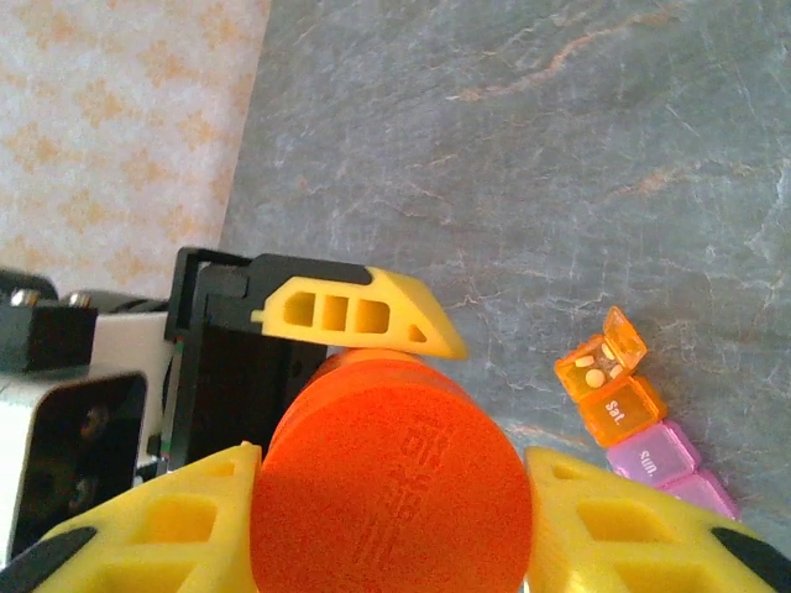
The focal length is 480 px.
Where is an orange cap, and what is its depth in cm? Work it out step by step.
Pixel: (393, 491)
Edge pixels: (260, 475), (525, 475)
Size in the image = 525 - 260 = 265 px
Actual size ~ 4.2 cm
Depth = focal length * actual size / size in the image = 480 * 4.2 / 265 = 7.6 cm
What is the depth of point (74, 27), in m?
0.565
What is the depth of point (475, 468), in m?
0.076
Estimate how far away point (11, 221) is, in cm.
59.3
